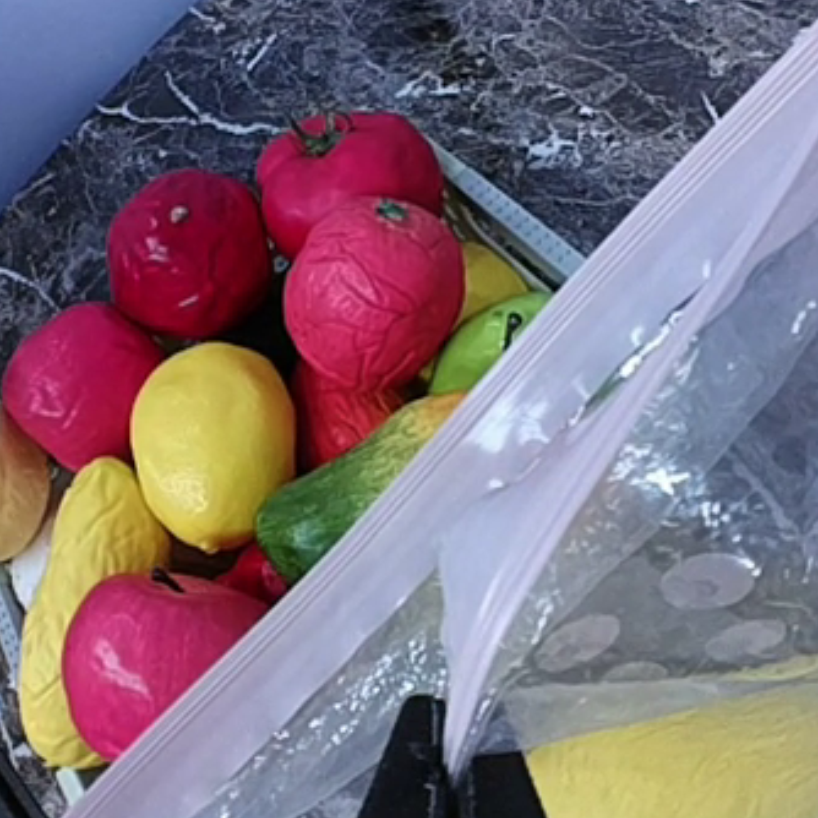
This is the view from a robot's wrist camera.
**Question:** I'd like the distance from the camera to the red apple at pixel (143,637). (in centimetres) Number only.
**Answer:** 22.4

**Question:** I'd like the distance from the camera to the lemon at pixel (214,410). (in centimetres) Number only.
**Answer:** 29.1

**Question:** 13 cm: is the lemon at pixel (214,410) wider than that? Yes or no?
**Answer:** No.

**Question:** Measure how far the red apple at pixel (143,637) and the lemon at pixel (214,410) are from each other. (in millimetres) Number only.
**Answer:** 91

